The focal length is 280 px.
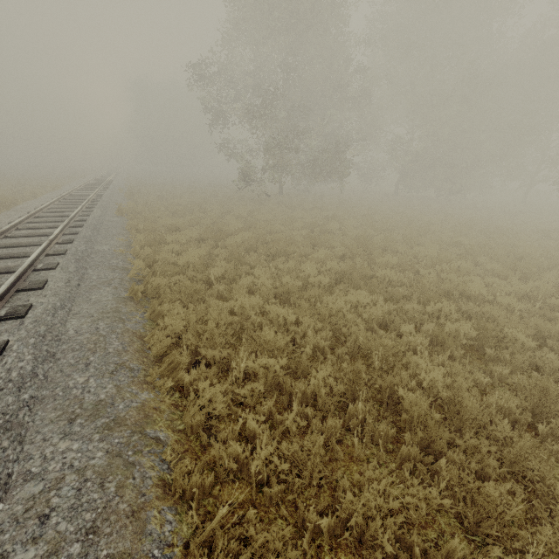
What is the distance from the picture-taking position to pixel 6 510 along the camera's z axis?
2.30m

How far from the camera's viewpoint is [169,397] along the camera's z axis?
3.97 m

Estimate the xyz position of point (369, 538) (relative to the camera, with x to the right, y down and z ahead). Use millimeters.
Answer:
(817, 2342, 2527)

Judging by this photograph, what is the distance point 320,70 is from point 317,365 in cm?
2483

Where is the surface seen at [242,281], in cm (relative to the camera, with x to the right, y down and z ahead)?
(-101, 6, 761)

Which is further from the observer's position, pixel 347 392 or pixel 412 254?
pixel 412 254

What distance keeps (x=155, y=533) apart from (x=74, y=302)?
475 cm

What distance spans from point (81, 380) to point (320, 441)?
3131 mm

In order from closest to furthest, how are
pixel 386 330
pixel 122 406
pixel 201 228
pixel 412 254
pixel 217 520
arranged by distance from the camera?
pixel 217 520 → pixel 122 406 → pixel 386 330 → pixel 412 254 → pixel 201 228

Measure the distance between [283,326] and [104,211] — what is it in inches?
524

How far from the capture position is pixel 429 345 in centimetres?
555

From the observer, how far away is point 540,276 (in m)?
8.49

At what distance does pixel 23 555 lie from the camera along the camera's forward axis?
6.70ft

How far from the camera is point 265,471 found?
2818mm

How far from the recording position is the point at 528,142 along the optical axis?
2434 centimetres

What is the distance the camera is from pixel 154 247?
9.79 m

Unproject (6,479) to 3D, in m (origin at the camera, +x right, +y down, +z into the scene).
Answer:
(-2.44, 1.79, 2.49)

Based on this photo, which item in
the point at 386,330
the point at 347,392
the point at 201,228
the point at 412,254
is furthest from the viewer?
the point at 201,228

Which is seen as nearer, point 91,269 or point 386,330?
point 386,330

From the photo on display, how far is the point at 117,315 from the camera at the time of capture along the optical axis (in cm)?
523

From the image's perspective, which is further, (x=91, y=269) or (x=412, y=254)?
(x=412, y=254)

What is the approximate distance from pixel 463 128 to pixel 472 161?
3.57 metres
